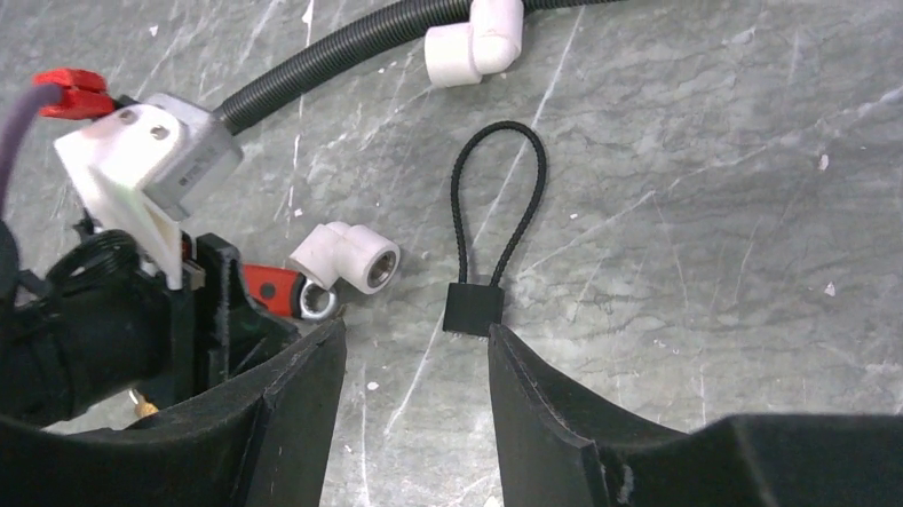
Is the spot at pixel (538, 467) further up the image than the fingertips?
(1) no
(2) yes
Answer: 1
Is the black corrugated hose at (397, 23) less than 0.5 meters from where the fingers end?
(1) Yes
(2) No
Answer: 1
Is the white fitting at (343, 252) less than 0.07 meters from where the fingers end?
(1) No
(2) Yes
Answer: 1
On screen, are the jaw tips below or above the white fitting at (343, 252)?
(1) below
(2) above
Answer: 1
